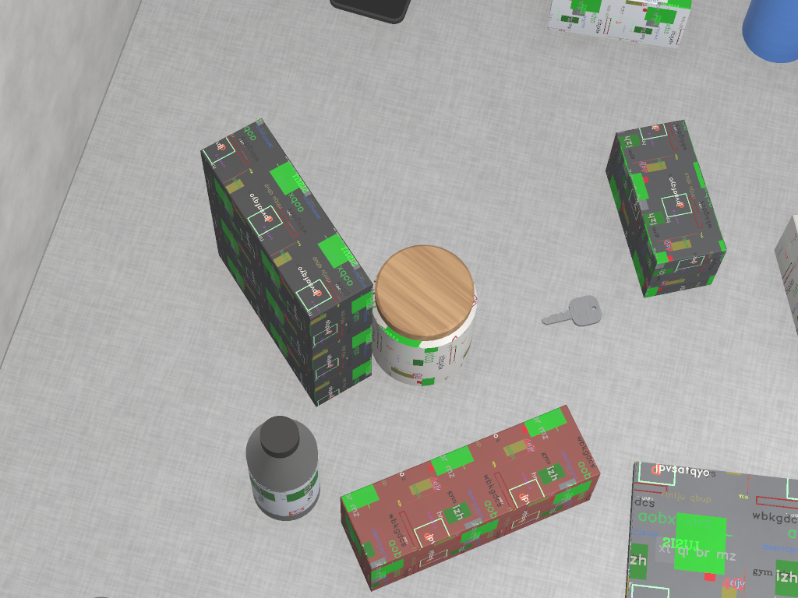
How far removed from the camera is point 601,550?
1.450m

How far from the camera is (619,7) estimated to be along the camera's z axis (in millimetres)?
1594

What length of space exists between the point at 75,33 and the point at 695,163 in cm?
80.8

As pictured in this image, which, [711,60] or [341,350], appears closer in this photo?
[341,350]

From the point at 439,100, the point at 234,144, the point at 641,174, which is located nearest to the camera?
the point at 234,144

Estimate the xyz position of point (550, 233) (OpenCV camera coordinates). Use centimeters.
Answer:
(13.5, -5.8, 156.3)

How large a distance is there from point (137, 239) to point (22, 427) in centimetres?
19.6

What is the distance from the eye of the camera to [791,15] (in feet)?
5.129

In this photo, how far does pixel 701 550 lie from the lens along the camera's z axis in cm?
144.1

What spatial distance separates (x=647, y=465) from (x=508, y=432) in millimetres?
138

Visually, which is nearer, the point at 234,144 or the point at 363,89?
the point at 234,144

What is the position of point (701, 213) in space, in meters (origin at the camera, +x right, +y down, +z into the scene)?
(0.257, -0.072, 1.492)

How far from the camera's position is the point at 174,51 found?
162.9 centimetres

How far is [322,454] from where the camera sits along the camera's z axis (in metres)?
1.478

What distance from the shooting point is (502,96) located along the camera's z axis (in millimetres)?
1618

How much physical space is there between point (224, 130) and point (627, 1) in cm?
38.3

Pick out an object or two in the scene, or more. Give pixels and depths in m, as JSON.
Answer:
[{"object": "bottle", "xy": [284, 468], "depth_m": 1.353}, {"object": "key", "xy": [578, 312], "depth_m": 1.530}]

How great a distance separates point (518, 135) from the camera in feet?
5.255
